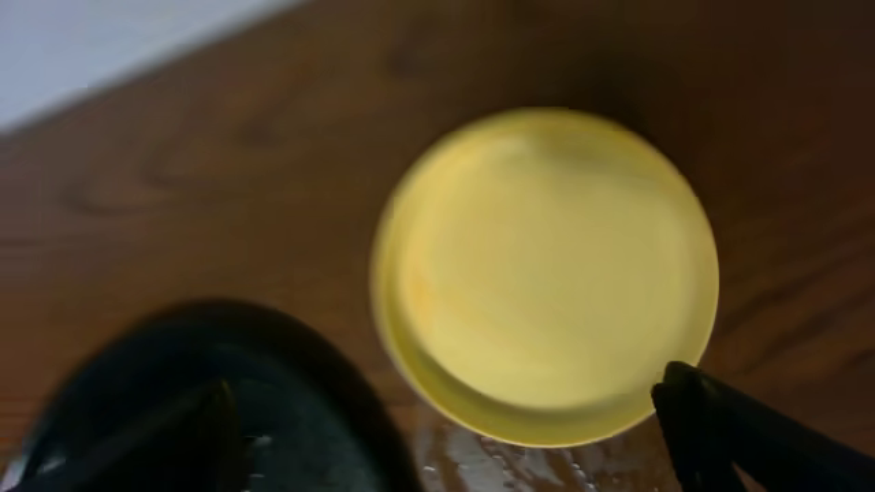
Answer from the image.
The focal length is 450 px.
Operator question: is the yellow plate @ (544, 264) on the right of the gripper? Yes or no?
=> Yes
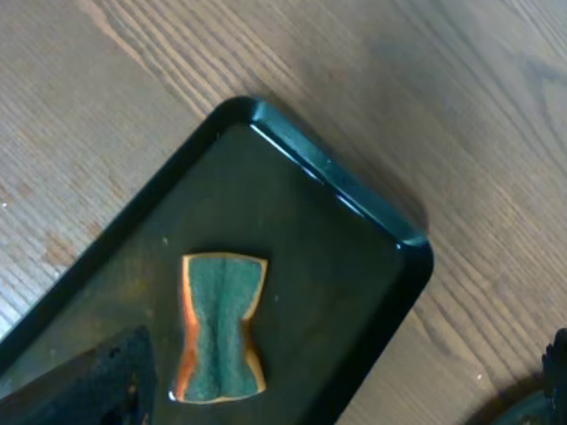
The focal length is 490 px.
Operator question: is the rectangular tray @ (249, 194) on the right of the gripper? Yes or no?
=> No
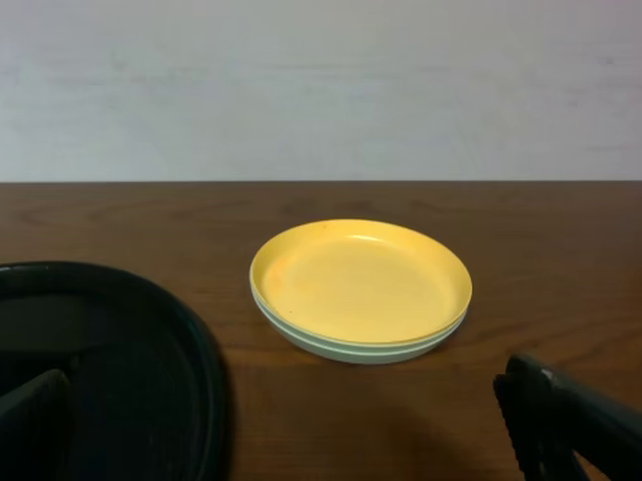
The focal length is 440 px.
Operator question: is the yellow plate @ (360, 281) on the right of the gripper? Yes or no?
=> Yes
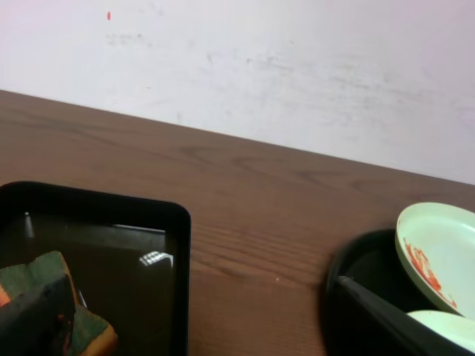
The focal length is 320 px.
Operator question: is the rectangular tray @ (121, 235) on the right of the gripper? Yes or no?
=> No
